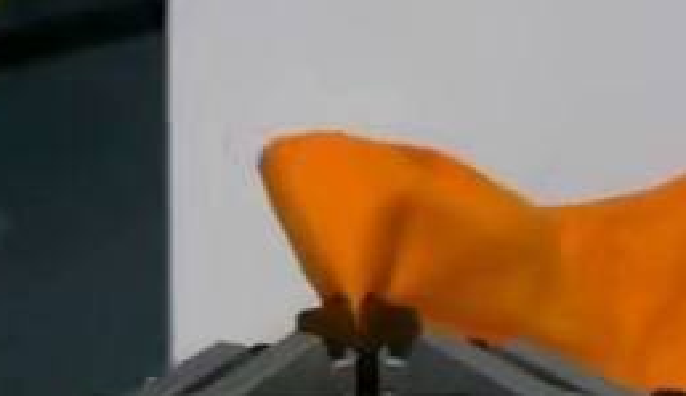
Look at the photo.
(1) Could you estimate how far point column 485, row 86 is from the camera? (in m) Leave out the unit.
Solution: 0.480
(2) How far from the camera would you say point column 94, row 35 is? (in m) Leave out the unit.
Solution: 1.989
(3) What is the distance between point column 94, row 35 and point column 485, row 86, measured point to point? (in m) Leave out the unit.
Solution: 1.675
(4) Point column 325, row 97 is how far from point column 275, row 296? (in m) Leave out the unit.
Solution: 0.132
(5) Find the real distance, not the image one, between point column 46, row 317 and point column 626, row 62. (in m) Leave out the unit.
Solution: 1.266
(6) What's the z-distance of point column 46, row 317 from the camera? (in m) Leave out the unit.
Solution: 1.514
